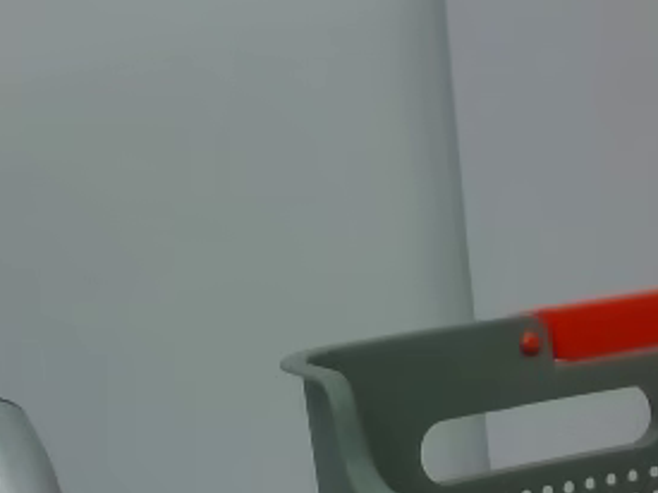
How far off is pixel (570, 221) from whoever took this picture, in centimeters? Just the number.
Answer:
85.6
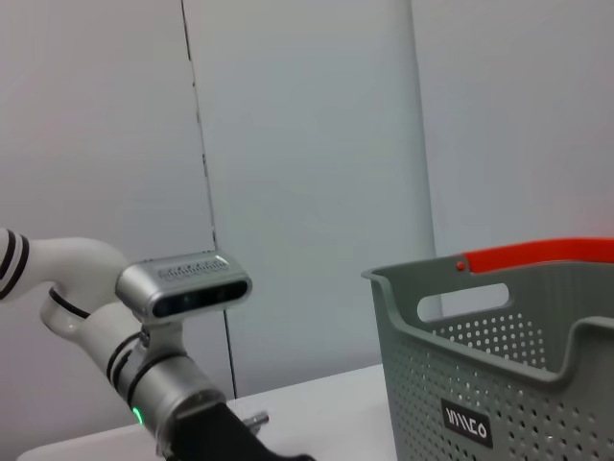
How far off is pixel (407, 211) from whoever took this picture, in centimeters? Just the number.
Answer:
95.2
